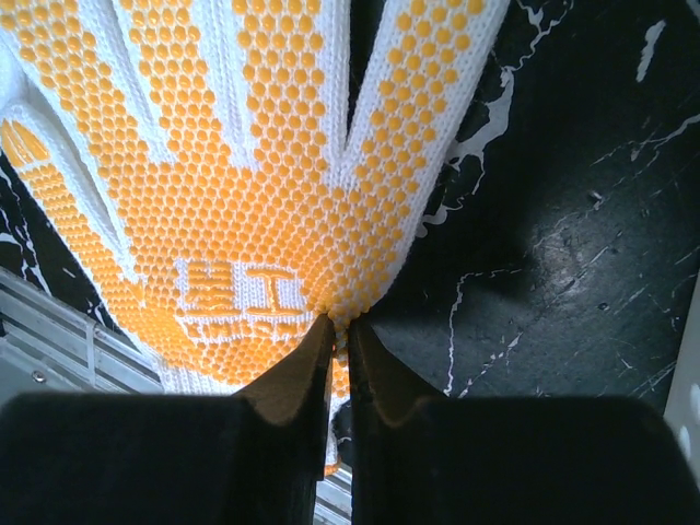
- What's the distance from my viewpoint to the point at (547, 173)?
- 106 millimeters.
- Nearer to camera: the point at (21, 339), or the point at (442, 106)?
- The point at (442, 106).
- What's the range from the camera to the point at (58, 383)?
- 273 millimeters.
